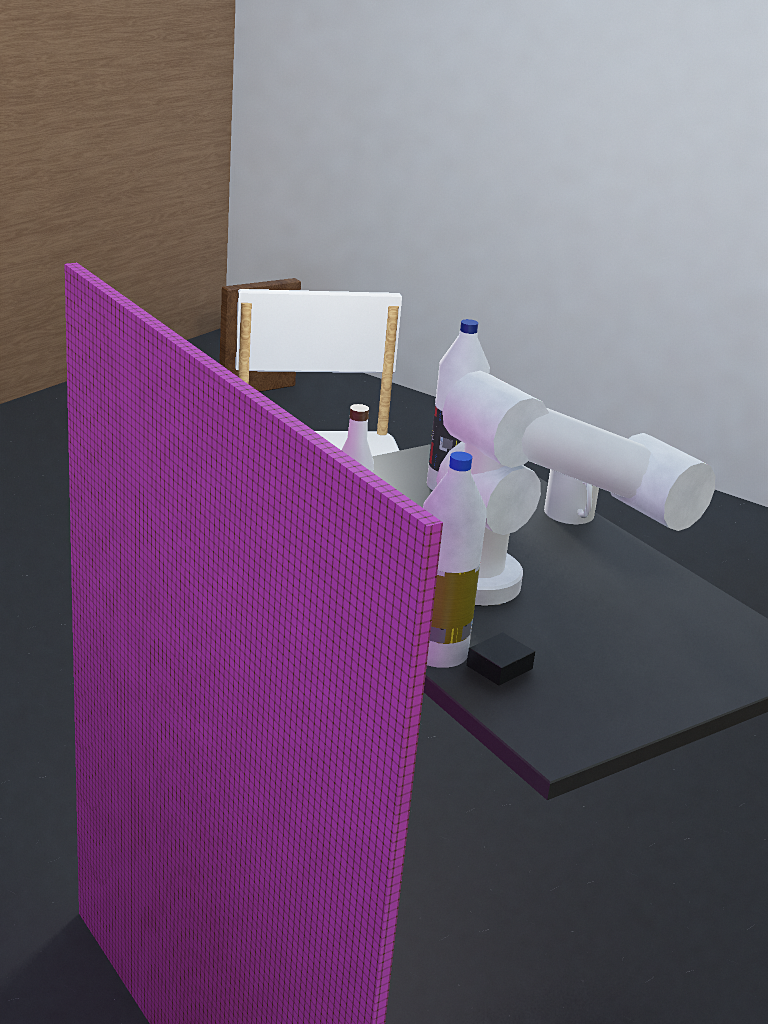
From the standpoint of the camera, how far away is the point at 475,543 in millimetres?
1871

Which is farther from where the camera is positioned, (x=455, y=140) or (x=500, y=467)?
(x=455, y=140)

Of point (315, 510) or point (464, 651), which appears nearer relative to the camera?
point (315, 510)

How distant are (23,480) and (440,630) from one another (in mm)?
2676

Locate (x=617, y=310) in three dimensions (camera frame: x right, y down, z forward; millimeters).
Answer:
(793, -685, 4653)

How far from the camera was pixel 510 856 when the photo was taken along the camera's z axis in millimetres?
2908

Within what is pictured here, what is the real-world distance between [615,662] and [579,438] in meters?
0.331

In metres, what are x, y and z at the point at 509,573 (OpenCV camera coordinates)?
(0.196, 0.096, 2.139)

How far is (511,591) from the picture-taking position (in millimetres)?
2118

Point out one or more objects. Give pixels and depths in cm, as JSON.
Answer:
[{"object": "box", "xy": [500, 658], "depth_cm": 192.4}]

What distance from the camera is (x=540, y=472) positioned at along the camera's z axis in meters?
4.671

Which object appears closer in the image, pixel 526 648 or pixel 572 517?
pixel 526 648

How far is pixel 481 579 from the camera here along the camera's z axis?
2.114 m

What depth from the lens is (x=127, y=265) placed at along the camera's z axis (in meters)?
5.112

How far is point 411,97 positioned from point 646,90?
897 millimetres

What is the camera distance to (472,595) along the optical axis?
191.6 cm

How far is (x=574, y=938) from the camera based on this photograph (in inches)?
106.58

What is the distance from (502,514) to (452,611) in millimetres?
212
